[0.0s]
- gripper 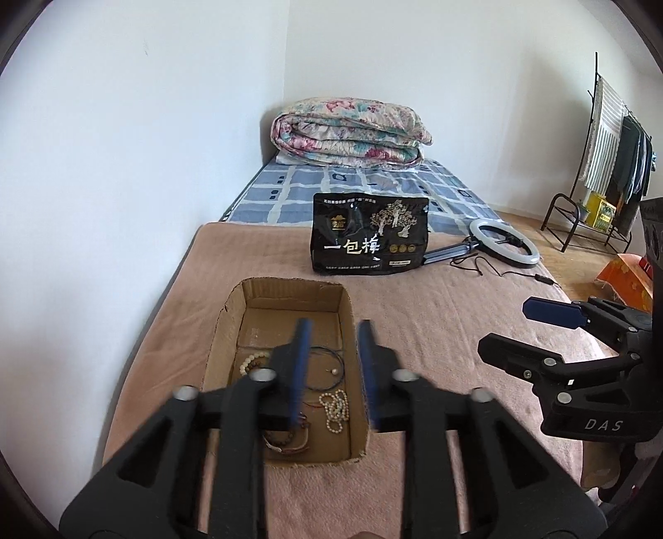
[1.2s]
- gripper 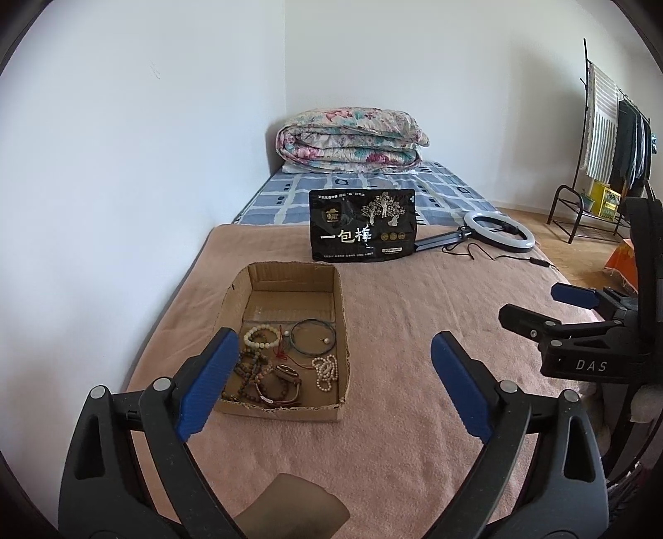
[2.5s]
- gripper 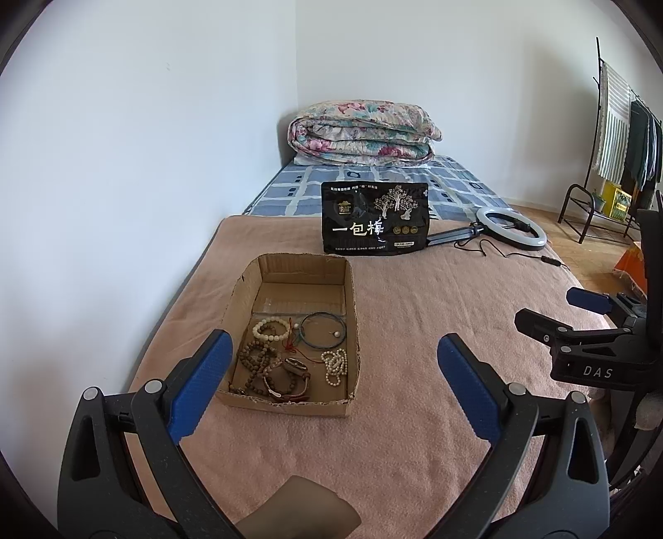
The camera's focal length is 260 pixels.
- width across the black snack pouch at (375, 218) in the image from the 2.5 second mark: 159 mm.
